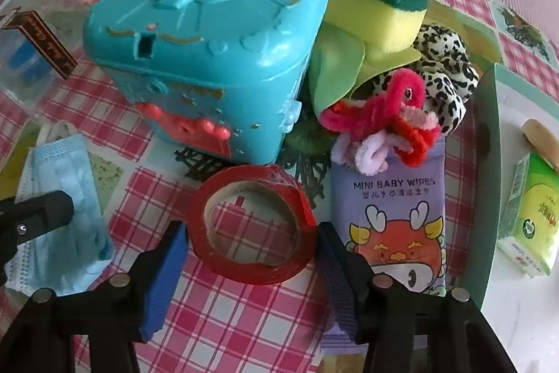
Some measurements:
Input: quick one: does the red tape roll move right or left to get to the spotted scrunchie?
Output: Right.
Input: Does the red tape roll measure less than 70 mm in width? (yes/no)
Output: Yes.
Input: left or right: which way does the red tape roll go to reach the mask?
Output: Left.
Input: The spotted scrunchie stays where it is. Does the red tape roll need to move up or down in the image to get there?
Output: Up.
